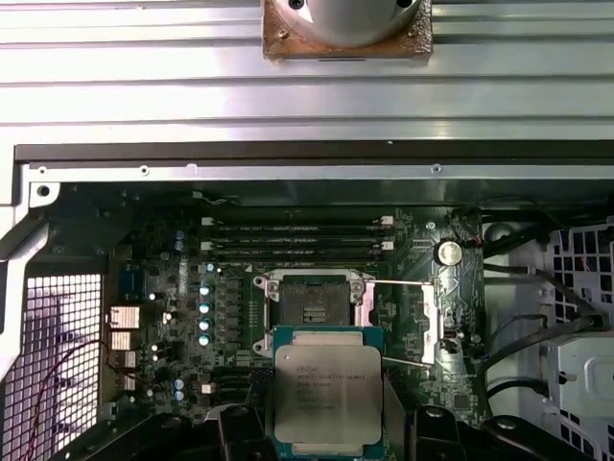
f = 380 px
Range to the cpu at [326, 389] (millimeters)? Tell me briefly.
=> 151 millimeters.
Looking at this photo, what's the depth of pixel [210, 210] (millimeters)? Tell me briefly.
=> Somewhere near 327 millimeters.
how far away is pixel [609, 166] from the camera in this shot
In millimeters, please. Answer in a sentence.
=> I'd estimate 174 millimeters.
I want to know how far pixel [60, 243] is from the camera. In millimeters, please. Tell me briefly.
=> Approximately 215 millimeters.
